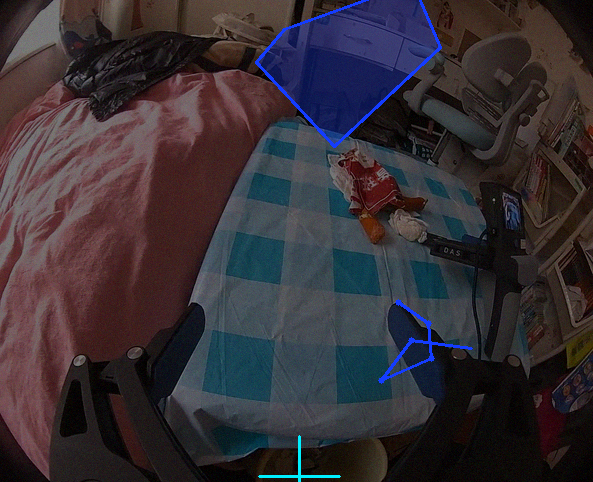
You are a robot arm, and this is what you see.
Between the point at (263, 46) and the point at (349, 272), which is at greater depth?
point at (263, 46)
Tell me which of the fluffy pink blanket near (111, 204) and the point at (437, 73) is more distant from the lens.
point at (437, 73)
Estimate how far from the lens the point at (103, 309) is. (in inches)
6
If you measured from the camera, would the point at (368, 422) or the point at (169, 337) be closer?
point at (169, 337)
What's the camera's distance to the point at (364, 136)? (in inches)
51
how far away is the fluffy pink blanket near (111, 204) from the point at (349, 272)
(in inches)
11
